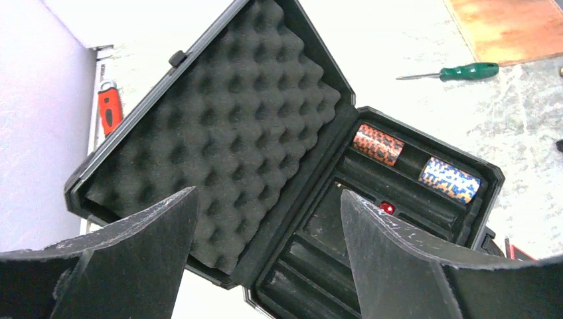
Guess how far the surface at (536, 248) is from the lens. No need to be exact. 38 cm
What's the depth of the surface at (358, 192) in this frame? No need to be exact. 42 cm
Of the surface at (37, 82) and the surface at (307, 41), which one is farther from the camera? the surface at (37, 82)
